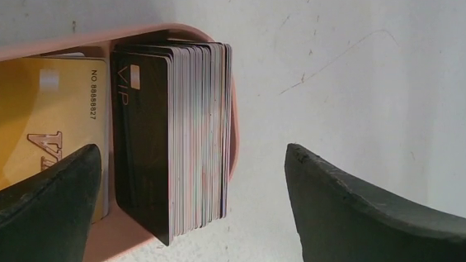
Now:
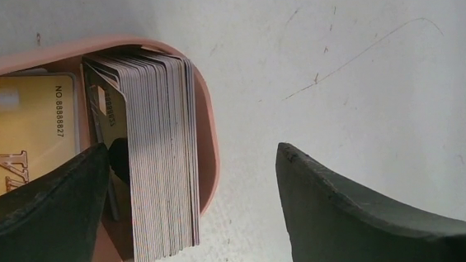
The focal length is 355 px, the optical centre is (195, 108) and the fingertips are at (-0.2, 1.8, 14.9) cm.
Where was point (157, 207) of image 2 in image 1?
[194, 178]
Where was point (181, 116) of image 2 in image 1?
[219, 94]
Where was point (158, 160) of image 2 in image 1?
[198, 133]
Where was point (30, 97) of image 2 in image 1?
[69, 79]
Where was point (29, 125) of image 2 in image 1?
[66, 106]
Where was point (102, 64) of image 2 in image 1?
[144, 46]
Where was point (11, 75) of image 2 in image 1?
[53, 57]
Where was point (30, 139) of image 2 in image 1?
[66, 120]
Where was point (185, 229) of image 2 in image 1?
[215, 201]
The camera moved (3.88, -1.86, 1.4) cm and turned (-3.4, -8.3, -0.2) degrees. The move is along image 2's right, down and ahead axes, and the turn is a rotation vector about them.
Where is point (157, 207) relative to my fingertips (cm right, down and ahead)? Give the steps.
Same point in image 1: (194, 178)
Lens distortion: small
With the camera's turn undone = (194, 178) rotated by (3.4, 8.3, 0.2) degrees = (245, 157)
Disparity in x = 245 − 157 = 88 px
Pixels from centre = 245 − 195 = 50 px
Depth = (focal length × move right − pixels from centre × move ahead) ÷ disparity = (355 × 3.88 − 50 × 1.4) ÷ 88 = (1377.4 − 70) ÷ 88 = 1307.4 ÷ 88 = 14.9 cm
Right of the camera = (x − centre x) × depth ÷ focal length = (157 − 195) × 14.9 ÷ 355 = -1.6 cm
Down from the camera = (y − centre y) × depth ÷ focal length = (207 − 108) × 14.9 ÷ 355 = 4.2 cm
From the fingertips = (right, down, depth) − fingertips = (-1.6, 4.2, 14.9) − (-0.2, 1.8, 14.9) = (-1.4, 2.4, 0.0) cm
Would closing now pinch that exact spot? maybe
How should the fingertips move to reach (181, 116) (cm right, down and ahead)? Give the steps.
Same point in image 1: (219, 94)
Lens distortion: small
With the camera's turn undone = (219, 94) rotated by (3.4, 8.3, 0.2) degrees = (272, 72)
Disparity in x = 272 − 181 = 91 px
Pixels from centre = 272 − 195 = 77 px
Depth = (focal length × move right − pixels from centre × move ahead) ÷ disparity = (355 × 3.88 − 77 × 1.4) ÷ 91 = (1377.4 − 107.8) ÷ 91 = 1269.6 ÷ 91 = 14.0 cm
Right of the camera = (x − centre x) × depth ÷ focal length = (181 − 195) × 14.0 ÷ 355 = -0.6 cm
Down from the camera = (y − centre y) × depth ÷ focal length = (116 − 108) × 14.0 ÷ 355 = 0.3 cm
From the fingertips = (right, down, depth) − fingertips = (-0.6, 0.3, 14.0) − (-0.2, 1.8, 14.9) = (-0.4, -1.5, -0.9) cm
Would closing now pinch that exact spot? maybe
